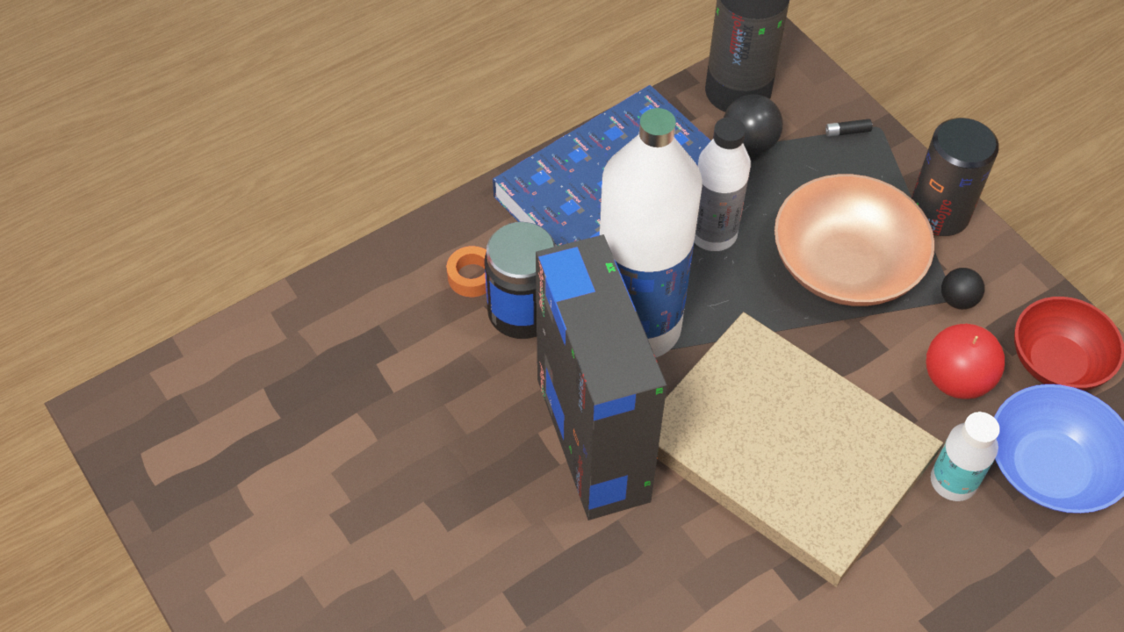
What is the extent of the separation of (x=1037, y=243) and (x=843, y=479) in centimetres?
143.8

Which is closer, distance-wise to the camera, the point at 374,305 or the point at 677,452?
the point at 677,452

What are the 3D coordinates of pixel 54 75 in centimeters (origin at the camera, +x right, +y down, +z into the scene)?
(-100.4, -47.6, 280.1)

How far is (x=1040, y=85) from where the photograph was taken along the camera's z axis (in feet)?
9.201

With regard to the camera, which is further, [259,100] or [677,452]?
[259,100]

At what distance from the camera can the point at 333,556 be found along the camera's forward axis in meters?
1.303

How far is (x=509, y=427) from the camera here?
1378 millimetres

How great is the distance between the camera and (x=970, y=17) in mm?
2905

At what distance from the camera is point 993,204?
2.640 m

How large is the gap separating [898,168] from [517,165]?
0.420 m

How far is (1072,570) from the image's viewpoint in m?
1.300

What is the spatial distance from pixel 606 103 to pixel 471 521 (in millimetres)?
1580

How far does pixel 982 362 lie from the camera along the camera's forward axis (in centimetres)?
134.8

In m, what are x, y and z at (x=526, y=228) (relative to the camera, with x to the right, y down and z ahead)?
(-0.034, -0.084, 1.371)

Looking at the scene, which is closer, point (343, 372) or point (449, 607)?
point (449, 607)

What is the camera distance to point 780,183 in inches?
60.81

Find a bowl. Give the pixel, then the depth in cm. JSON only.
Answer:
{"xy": [1068, 343], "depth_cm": 143.1}

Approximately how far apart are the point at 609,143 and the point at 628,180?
0.324 meters
